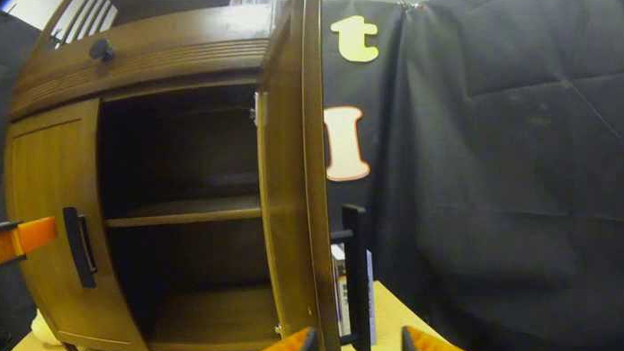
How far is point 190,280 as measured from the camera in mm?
717

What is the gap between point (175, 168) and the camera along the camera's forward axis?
27.40 inches

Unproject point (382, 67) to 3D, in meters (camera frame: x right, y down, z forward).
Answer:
(0.291, -0.550, 1.170)

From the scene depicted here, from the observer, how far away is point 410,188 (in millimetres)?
1018

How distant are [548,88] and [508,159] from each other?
0.244 metres

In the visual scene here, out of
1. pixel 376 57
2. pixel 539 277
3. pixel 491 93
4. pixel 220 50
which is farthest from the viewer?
pixel 376 57

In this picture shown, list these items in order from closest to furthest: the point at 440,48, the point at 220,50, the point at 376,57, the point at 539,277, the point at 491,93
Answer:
the point at 220,50
the point at 539,277
the point at 491,93
the point at 440,48
the point at 376,57

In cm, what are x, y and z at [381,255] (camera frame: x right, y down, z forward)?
(28.6, 37.6, 113.4)

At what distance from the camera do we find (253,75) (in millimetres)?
413

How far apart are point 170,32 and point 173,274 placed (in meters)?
0.672

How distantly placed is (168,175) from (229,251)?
0.282 metres

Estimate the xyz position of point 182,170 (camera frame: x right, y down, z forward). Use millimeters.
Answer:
(-337, -21, 699)

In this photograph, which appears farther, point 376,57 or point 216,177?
point 376,57

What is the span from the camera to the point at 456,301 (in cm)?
74.2

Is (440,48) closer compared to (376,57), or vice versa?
(440,48)

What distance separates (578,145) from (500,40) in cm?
43.5

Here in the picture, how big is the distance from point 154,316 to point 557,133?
1.054 metres

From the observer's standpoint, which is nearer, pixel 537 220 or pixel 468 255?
pixel 537 220

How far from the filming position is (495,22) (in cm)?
64.6

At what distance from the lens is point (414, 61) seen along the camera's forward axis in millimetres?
1032

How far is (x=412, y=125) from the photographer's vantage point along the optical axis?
1.026 m

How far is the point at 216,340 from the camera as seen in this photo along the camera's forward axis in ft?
1.462

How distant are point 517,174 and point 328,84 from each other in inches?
32.76
